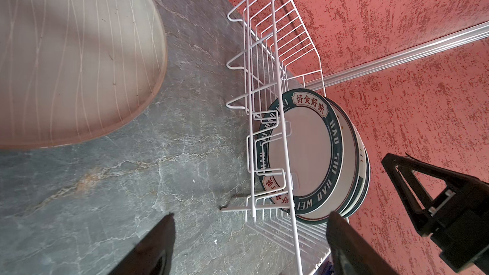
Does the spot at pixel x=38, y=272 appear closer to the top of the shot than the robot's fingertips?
No.
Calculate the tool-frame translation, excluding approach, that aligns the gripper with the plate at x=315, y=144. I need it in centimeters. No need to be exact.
Go 9 centimeters to the right and 8 centimeters down.
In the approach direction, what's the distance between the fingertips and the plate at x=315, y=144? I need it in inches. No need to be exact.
Roughly 7 inches ahead of the tips.
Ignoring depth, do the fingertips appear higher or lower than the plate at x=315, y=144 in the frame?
The fingertips are lower in the frame.
